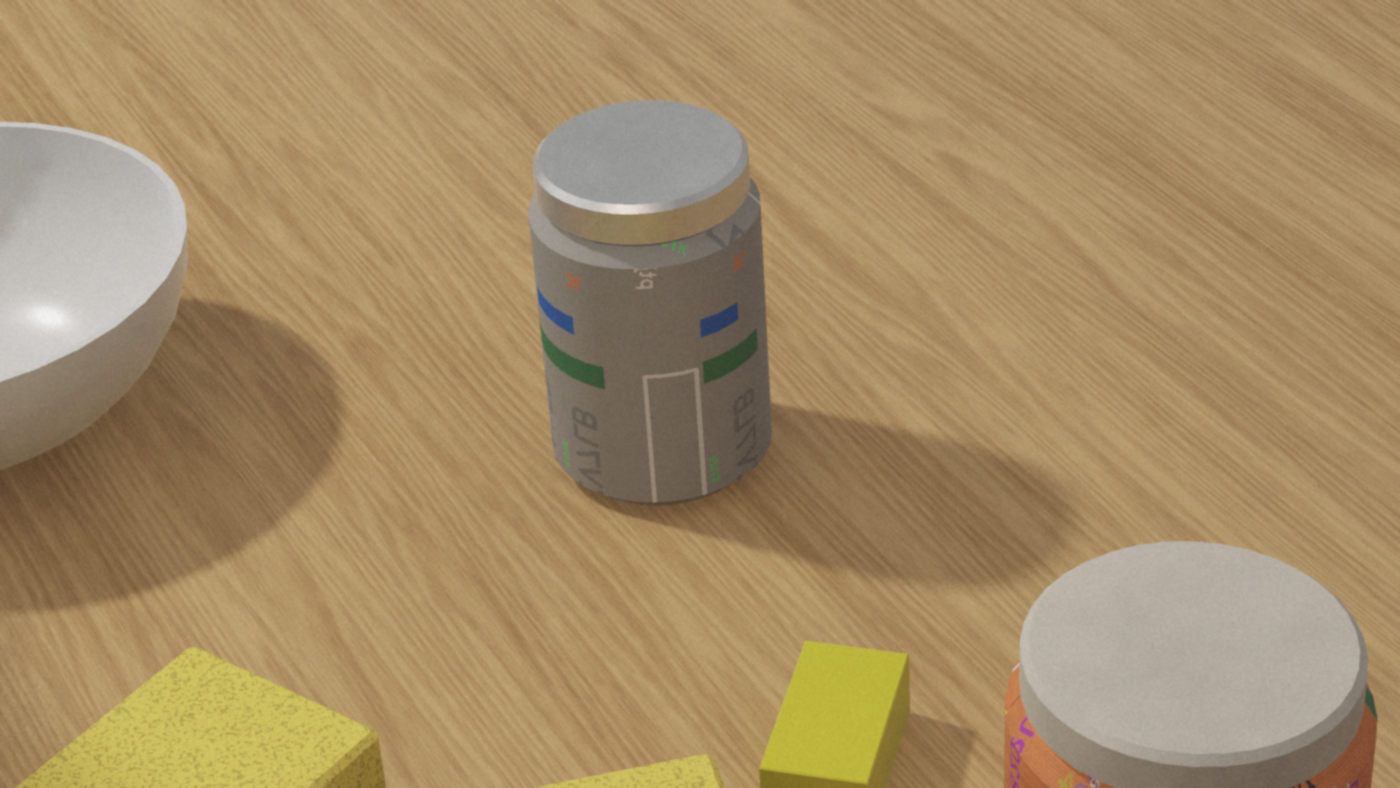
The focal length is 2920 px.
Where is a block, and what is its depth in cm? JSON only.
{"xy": [839, 719], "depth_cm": 83.1}
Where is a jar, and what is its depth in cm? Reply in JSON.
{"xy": [651, 301], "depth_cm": 90.1}
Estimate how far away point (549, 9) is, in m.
1.240
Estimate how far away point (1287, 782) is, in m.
0.650
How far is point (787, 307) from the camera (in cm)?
104.5
